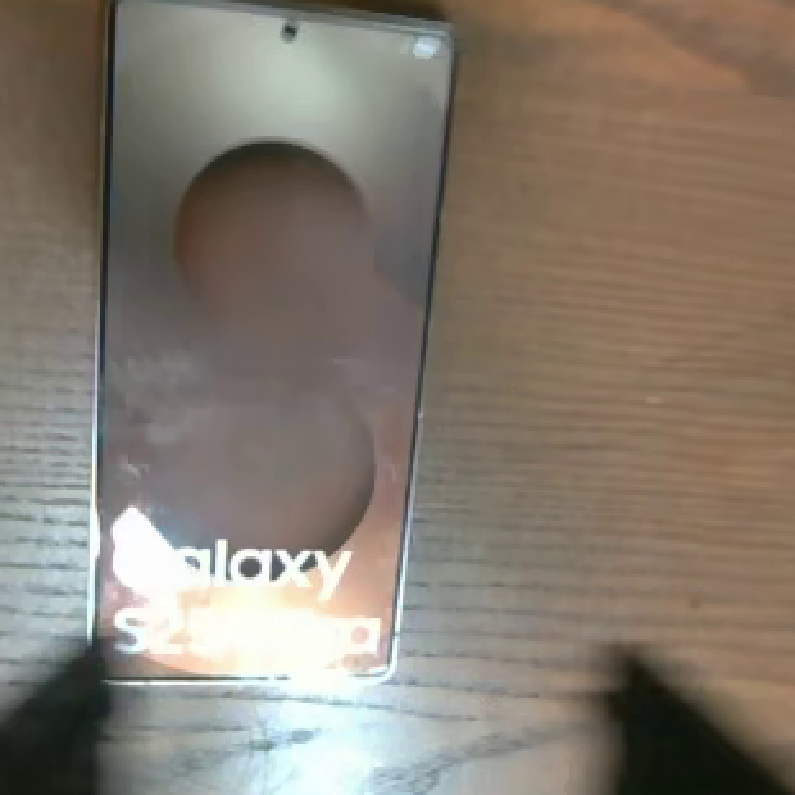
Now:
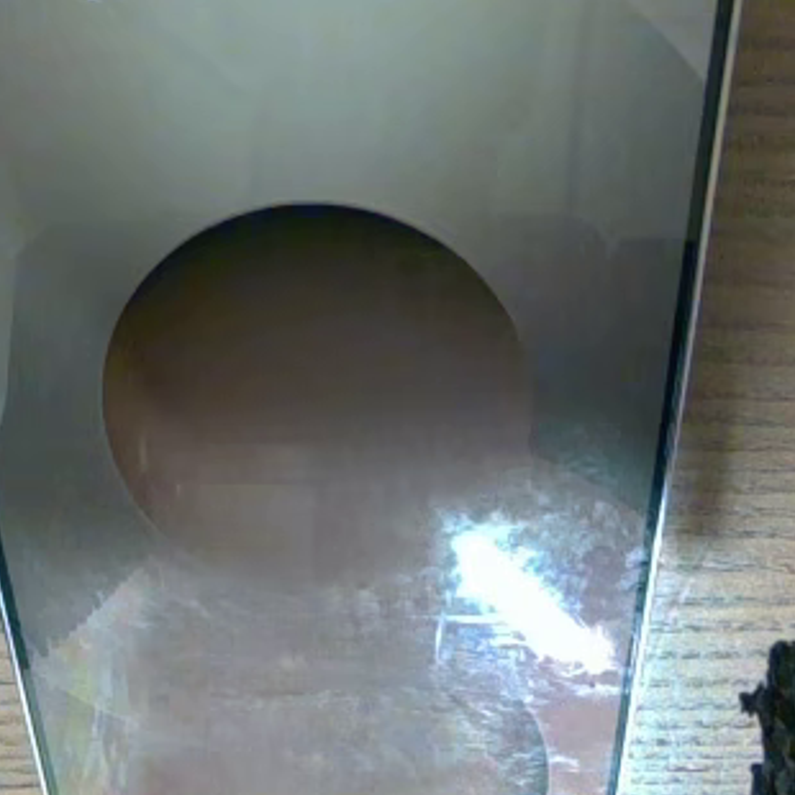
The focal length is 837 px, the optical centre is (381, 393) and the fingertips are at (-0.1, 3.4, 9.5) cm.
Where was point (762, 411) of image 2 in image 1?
[473, 277]
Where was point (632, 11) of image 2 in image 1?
[414, 80]
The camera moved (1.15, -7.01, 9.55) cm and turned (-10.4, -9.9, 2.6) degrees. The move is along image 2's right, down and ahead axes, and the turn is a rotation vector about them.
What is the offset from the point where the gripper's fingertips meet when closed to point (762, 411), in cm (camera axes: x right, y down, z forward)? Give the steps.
Match in image 1: (473, 277)
Lens distortion: small
Corrected for the turn = (473, 277) rotated by (10.4, 9.9, -2.6) degrees = (622, 101)
Disparity in y = 101 - 411 = -310 px
Pixels from centre = 101 - 393 = -292 px
Depth = (focal length * move down - pixels from centre * move ahead) / disparity = (837 * (-7.01) - (-292) * 9.55) / (-310) = (-5867.37 - (-2788.6)) / (-310) = -3078.77 / (-310) = 9.9 cm
Right of the camera = (x - centre x) * depth / focal length = (762 - 381) * 9.9 / 837 = 4.5 cm
Down from the camera = (y - centre y) * depth / focal length = (411 - 393) * 9.9 / 837 = 0.2 cm
Offset = (right, down, depth) - fingertips = (4.5, 0.2, 9.9) - (-0.1, 3.4, 9.5) = (4.6, -3.2, 0.4) cm
Between the fingers? no
